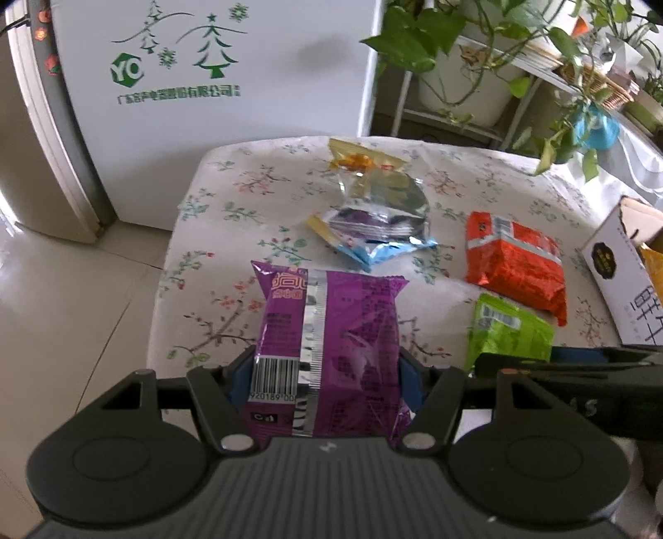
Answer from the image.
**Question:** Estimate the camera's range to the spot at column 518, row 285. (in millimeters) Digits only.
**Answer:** 204

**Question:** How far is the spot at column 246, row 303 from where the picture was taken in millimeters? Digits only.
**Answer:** 204

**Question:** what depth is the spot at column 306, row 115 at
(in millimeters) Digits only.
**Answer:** 339

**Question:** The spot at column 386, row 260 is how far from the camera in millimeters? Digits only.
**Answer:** 233

